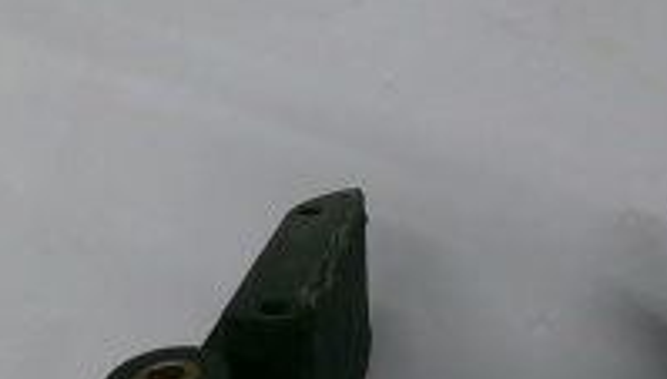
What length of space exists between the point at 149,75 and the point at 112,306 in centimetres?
4.7

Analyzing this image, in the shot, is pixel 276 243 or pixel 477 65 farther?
pixel 477 65

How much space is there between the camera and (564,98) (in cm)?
13.0

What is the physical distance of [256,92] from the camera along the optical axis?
13.9 centimetres

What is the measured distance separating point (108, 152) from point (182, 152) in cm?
1.3

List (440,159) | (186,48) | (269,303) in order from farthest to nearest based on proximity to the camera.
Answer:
(186,48), (440,159), (269,303)

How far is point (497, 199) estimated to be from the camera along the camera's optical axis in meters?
0.120

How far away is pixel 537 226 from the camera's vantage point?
0.381 ft

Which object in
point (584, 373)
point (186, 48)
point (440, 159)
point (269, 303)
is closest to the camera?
point (269, 303)

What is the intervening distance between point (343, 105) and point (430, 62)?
1.9 cm

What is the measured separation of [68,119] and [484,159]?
0.244ft

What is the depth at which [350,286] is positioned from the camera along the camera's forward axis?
0.087 metres

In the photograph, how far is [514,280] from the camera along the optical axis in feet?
0.366

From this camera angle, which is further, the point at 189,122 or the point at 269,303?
the point at 189,122

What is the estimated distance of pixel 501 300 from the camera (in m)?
0.110

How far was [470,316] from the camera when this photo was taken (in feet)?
0.358

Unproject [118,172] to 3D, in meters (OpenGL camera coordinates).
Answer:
(-0.036, 0.003, -0.133)

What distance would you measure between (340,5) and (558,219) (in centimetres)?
6.4

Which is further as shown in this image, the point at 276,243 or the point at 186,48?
the point at 186,48

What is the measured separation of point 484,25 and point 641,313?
6.5cm

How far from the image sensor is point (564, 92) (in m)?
0.130

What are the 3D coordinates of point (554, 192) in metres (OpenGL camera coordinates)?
(0.037, -0.001, -0.119)

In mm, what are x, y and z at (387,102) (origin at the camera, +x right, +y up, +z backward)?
(10, 16, -134)
